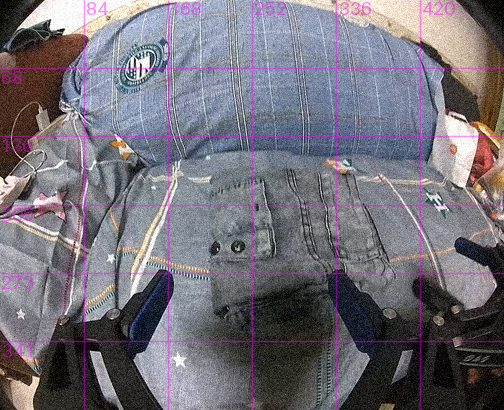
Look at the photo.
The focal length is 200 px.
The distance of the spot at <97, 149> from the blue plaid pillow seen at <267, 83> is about 419 millimetres.
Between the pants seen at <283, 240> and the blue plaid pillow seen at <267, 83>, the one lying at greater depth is the blue plaid pillow.
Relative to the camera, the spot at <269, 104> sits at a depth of 440 millimetres.
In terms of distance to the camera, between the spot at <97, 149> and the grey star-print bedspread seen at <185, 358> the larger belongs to the spot at <97, 149>.
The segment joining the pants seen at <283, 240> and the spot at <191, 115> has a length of 375 millimetres.
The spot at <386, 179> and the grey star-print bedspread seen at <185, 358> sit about 495 millimetres from each other.
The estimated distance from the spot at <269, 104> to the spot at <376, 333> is 483 millimetres.
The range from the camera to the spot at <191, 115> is 428 millimetres.
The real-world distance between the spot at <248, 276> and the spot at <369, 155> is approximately 543 millimetres.
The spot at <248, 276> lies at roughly 175 millimetres from the camera.
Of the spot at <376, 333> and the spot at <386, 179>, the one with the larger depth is the spot at <386, 179>.
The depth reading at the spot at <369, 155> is 520 millimetres.
